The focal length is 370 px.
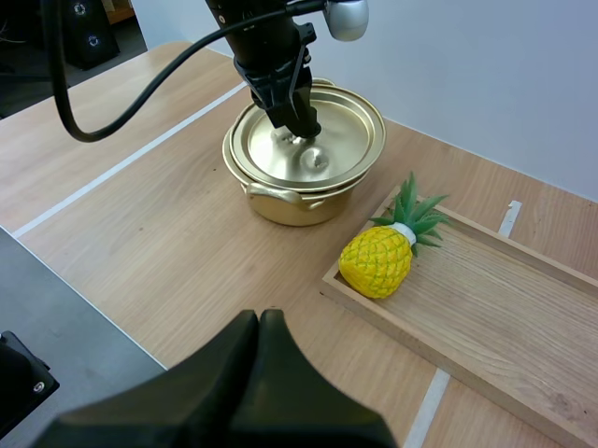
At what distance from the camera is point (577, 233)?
16.38 inches

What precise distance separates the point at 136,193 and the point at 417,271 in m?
0.34

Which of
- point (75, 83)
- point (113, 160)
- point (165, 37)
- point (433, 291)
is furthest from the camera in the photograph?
point (75, 83)

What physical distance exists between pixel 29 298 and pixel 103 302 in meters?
1.05

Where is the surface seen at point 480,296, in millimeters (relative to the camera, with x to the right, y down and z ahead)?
(175, 68, 353)

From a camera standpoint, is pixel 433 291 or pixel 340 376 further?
pixel 433 291

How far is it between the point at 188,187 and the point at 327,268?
20.4cm

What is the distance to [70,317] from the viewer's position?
3.615 ft

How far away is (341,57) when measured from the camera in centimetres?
53.0

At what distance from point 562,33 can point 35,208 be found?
60.3cm

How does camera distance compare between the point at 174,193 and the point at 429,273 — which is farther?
the point at 174,193

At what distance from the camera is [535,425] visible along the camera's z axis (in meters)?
0.28

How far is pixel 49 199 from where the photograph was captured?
432 millimetres

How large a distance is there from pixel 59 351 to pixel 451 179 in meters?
1.14

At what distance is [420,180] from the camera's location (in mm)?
467

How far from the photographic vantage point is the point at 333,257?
0.39 metres

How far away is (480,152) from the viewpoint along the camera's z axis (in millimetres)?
498

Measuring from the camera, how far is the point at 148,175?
1.519ft

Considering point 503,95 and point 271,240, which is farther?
point 503,95

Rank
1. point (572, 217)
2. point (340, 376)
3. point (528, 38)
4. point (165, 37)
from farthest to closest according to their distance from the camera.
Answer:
1. point (165, 37)
2. point (572, 217)
3. point (528, 38)
4. point (340, 376)

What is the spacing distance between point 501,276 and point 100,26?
2314 millimetres

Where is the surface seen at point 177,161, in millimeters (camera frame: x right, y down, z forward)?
(-164, -86, 480)

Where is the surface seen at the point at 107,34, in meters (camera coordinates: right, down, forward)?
(-1.069, -1.066, 1.985)
